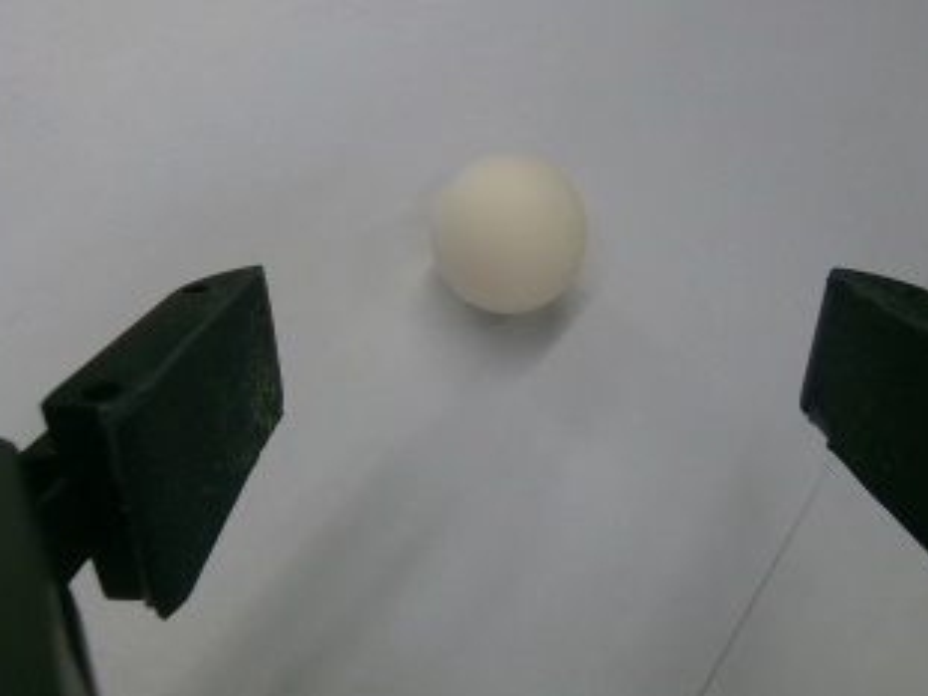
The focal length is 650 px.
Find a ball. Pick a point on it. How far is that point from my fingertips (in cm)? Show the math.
Where the fingertips would meet: pixel (528, 329), depth ≈ 10.8 cm
Ball: pixel (508, 234), depth ≈ 14.9 cm
Ahead = object depth - fingertip depth = 14.9 - 10.8 = 4.1 cm
Right of the fingertips ≈ -0.3 cm
Down from the fingertips ≈ -2.4 cm
Total distance = √(ahead² + right² + down²) = √(4.1² + (-0.3)² + (-2.4)²) = 4.8 cm
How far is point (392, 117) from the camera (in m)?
0.208
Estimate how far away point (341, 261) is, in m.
0.179
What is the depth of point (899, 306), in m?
0.084
